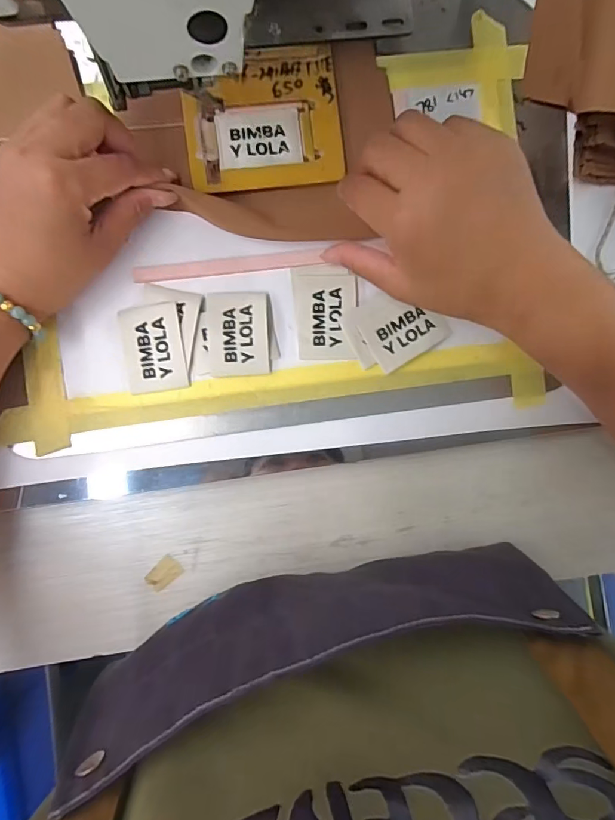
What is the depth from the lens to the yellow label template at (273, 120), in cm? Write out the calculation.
Edges: (183, 120), (340, 120)
Physical span across the view ≈ 10.7 cm
Span in pixels = 340 - 183 = 157 px
Focal length ≈ 440 px
Depth = focal length × physical span / span in pixels = 440 × 10.7 / 157 = 30.0 cm
